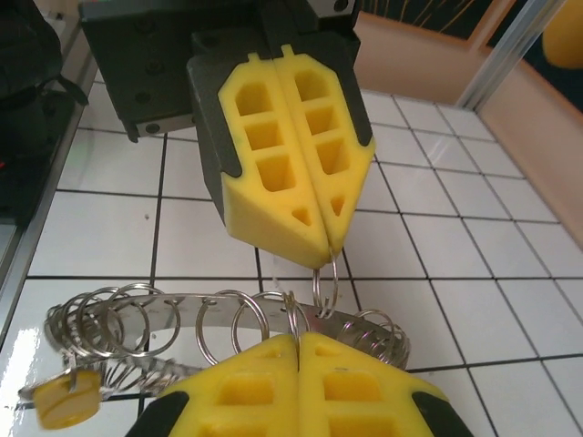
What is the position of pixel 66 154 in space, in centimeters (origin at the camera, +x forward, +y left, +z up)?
(38.6, 24.3, 7.4)

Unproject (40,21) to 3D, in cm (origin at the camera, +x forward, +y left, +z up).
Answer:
(29.8, 21.0, 16.8)

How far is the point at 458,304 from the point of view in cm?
40.4

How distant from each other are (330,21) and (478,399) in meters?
0.354

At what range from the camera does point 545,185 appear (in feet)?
2.097

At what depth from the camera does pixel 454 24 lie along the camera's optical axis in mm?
665

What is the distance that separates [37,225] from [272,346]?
335mm

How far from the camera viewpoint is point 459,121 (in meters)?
0.705

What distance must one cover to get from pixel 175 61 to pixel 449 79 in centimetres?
77.1

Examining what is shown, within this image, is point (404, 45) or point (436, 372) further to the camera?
point (404, 45)

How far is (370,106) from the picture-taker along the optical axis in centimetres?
64.0

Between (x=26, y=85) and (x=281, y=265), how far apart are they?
0.904ft

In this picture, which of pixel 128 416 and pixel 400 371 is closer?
pixel 400 371

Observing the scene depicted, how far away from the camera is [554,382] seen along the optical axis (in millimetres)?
373

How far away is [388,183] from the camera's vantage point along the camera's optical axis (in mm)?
511

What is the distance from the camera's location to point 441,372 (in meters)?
0.343

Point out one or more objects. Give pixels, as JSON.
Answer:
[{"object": "yellow-tagged key", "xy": [64, 401]}, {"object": "band", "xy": [183, 304]}]

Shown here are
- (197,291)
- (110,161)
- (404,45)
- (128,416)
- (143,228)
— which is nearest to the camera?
(128,416)
